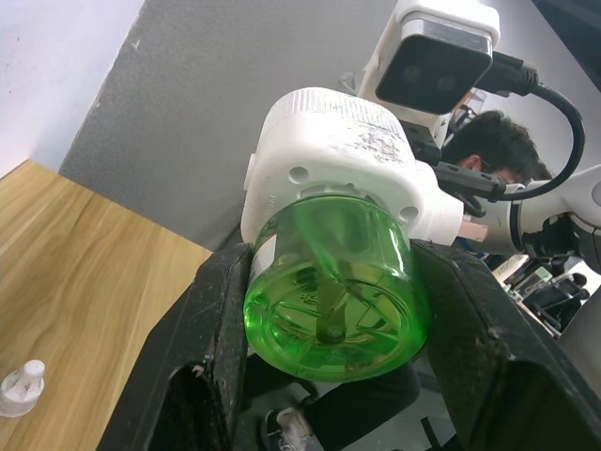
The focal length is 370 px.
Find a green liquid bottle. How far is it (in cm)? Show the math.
Pixel: (336, 312)
Edges: (302, 201), (354, 380)
Apparent size = √((354 − 302)² + (380 − 201)²) = 186 px
Actual size ≈ 4.5 cm
Distance from the camera = focal length × actual size ÷ apparent size = 370 × 4.5 ÷ 186 = 9.0 cm
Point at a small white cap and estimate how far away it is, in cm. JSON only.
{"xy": [22, 387], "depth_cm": 25.8}
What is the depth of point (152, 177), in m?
0.78
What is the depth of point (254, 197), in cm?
10.7
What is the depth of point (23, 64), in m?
0.32
